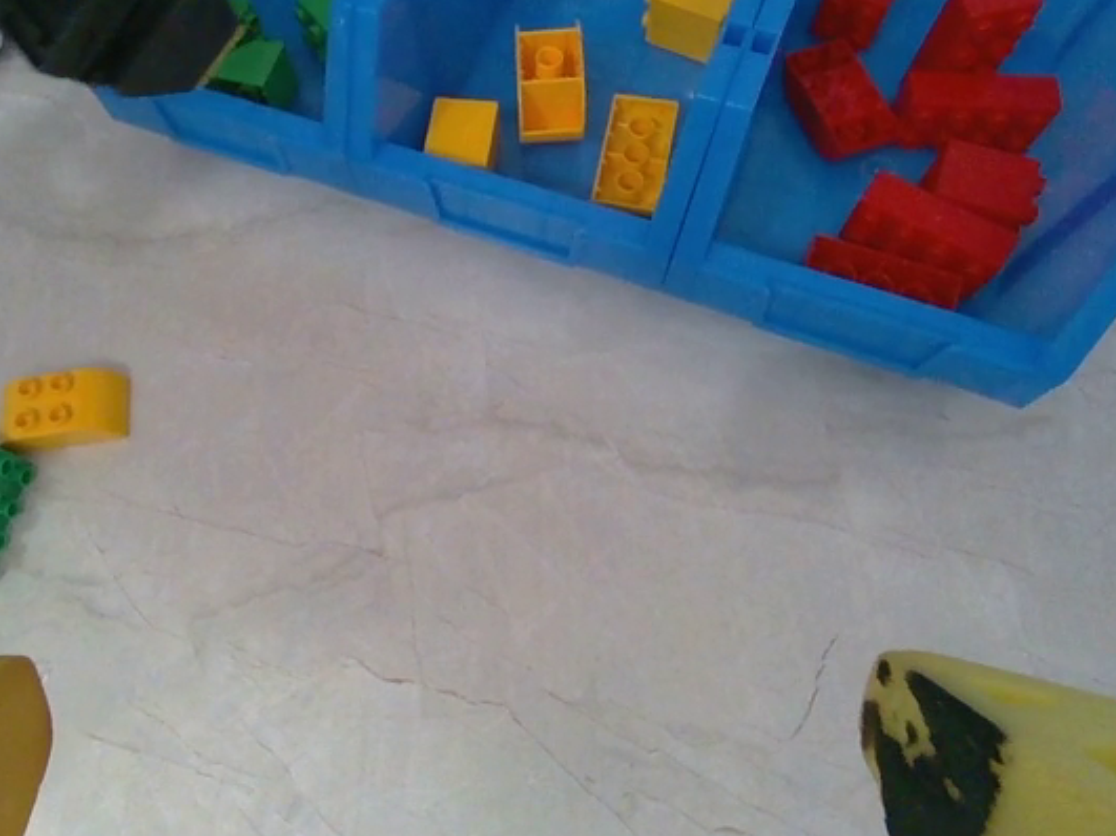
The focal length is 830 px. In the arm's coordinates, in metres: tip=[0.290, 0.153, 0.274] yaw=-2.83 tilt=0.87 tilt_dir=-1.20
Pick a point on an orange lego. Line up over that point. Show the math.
Orange lego: at (639, 141)
Spot straight below the gripper: (498, 733)
Offset right in the image ≈ 0.079 m
Offset up in the image ≈ 0.266 m
Image right, in the arm's axes = (cos(yaw), sin(yaw)) = (cos(-2.83), sin(-2.83)) = (-0.952, -0.307)
Image up, in the arm's axes = (-sin(yaw), cos(yaw)) = (0.307, -0.952)
Move = offset right × image right + offset up × image up = 0.079 × (-0.952, -0.307) + 0.266 × (0.307, -0.952) = (0.006, -0.277) m
Goal = tip + move = (0.290, 0.153) + (0.006, -0.277) = (0.296, -0.124) m
Length of the move = √(0.006² + (-0.277)²) = 0.277 m
Already lined up (within 0.02 m)? 0.277 ≥ 0.02, so no
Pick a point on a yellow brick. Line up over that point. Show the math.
Yellow brick: at (68, 406)
Spot straight below the gripper: (498, 733)
Offset right in the image ≈ -0.197 m
Offset up in the image ≈ 0.143 m
Image right, in the arm's axes = (cos(yaw), sin(yaw)) = (cos(-2.83), sin(-2.83)) = (-0.952, -0.307)
Image up, in the arm's axes = (-sin(yaw), cos(yaw)) = (0.307, -0.952)
Move = offset right × image right + offset up × image up = -0.197 × (-0.952, -0.307) + 0.143 × (0.307, -0.952) = (0.231, -0.076) m
Goal = tip + move = (0.290, 0.153) + (0.231, -0.076) = (0.521, 0.077) m
Length of the move = √(0.231² + (-0.076)²) = 0.243 m
Already lined up (within 0.02 m)? 0.243 ≥ 0.02, so no
